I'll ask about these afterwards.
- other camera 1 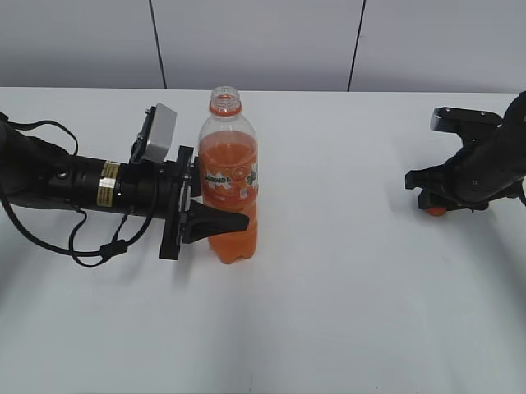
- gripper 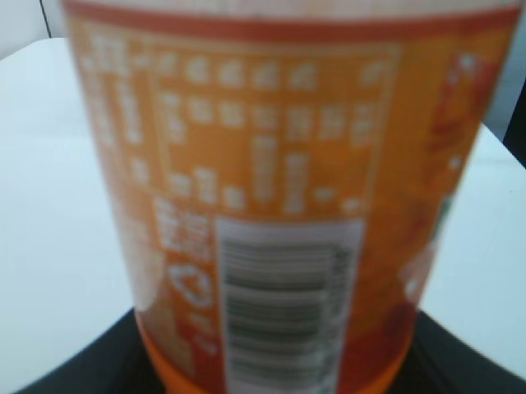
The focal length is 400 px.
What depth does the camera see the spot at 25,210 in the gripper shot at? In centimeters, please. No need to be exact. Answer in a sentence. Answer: The distance between the lens and the spot at 25,210 in the gripper shot is 27cm.
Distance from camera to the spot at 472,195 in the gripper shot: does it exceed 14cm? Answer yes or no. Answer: yes
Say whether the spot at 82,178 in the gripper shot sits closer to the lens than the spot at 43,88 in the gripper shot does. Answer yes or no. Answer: yes
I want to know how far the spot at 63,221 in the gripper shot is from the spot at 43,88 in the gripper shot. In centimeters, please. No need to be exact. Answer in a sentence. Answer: The segment joining the spot at 63,221 in the gripper shot and the spot at 43,88 in the gripper shot has a length of 23cm.
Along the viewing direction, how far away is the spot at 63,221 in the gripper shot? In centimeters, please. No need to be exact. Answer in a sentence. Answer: The range from the camera to the spot at 63,221 in the gripper shot is 26cm.
